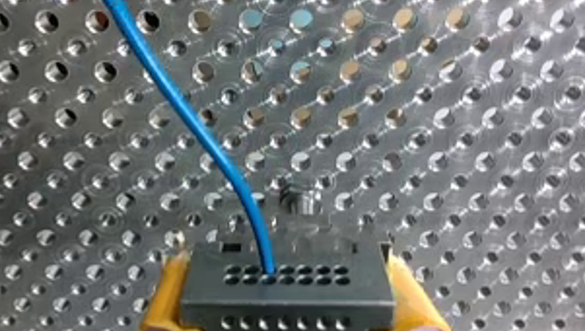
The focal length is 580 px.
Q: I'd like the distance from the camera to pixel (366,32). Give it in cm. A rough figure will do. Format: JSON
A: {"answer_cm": 23}
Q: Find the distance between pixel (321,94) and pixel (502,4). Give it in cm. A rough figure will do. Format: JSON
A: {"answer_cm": 8}
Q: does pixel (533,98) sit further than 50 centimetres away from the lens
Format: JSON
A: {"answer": false}
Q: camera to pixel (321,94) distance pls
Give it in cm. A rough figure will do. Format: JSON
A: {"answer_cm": 25}
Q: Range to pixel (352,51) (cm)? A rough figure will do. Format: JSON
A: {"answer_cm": 24}
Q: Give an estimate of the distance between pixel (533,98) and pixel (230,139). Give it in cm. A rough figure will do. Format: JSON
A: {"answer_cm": 13}
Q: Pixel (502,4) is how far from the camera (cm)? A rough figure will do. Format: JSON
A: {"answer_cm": 23}
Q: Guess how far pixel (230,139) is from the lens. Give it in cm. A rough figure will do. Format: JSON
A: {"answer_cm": 26}
